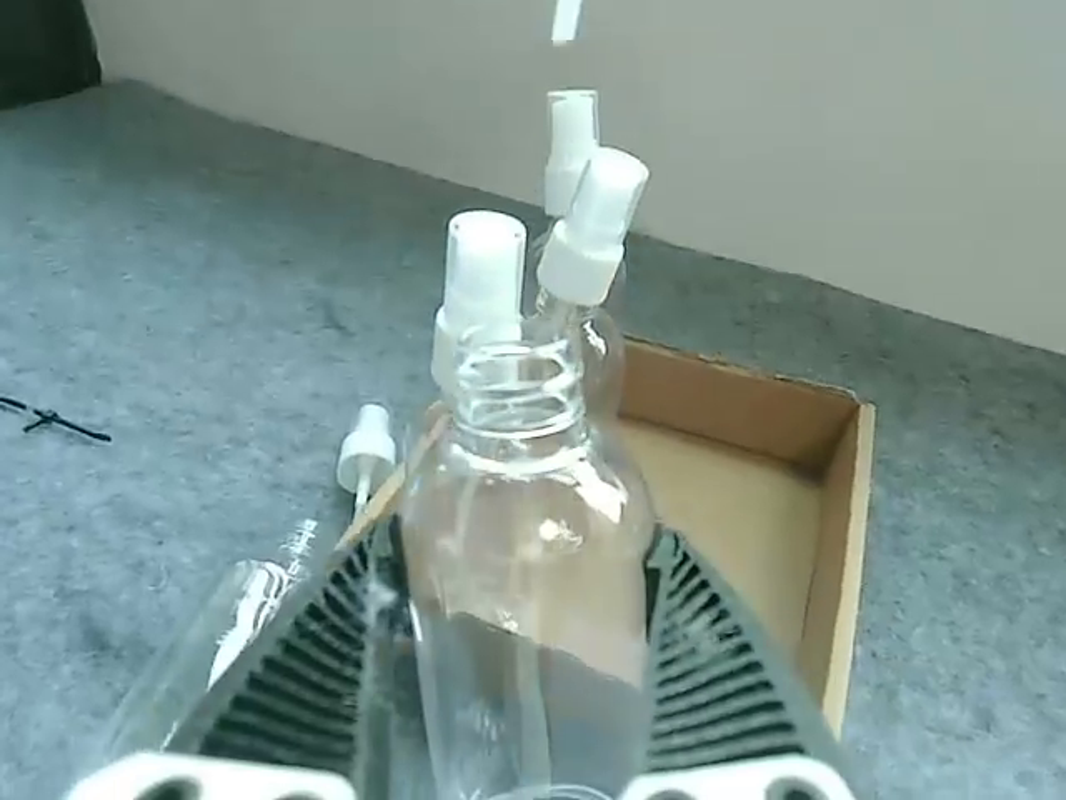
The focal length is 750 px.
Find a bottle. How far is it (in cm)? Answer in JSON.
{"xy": [527, 517], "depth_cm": 11.4}
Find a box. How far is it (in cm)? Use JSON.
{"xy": [753, 459], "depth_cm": 33.1}
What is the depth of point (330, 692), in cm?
9.0
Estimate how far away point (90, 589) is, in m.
0.261
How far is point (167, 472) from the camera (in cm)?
30.6
